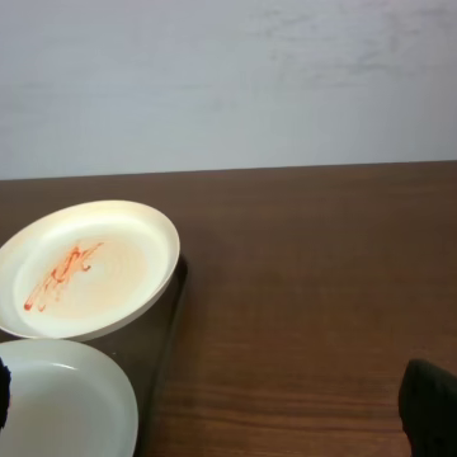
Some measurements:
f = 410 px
Which direction of camera yaw, right or left, would take the smaller dark tray seen at (136, 344) farther from the middle of the image?
Right.
Which side should I shove the smaller dark tray seen at (136, 344) from, left or right, so it slides out of the frame across the closer side edge?
Right.
